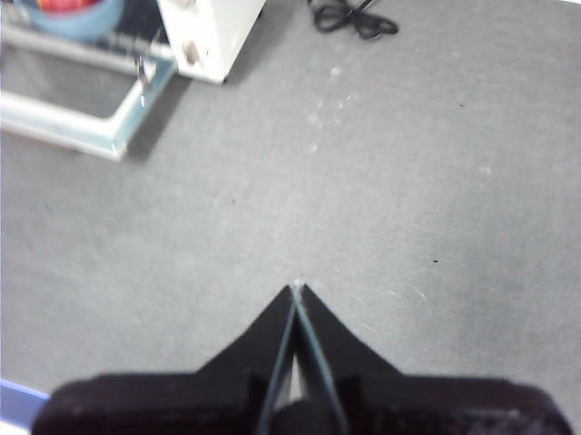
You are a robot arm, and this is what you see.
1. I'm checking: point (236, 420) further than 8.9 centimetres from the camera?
No
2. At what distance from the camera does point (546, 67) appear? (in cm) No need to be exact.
62
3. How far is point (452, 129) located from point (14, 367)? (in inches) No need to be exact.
23
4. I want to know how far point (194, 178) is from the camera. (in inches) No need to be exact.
20
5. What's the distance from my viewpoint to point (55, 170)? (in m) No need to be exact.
0.51
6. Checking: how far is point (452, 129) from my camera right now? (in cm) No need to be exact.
56
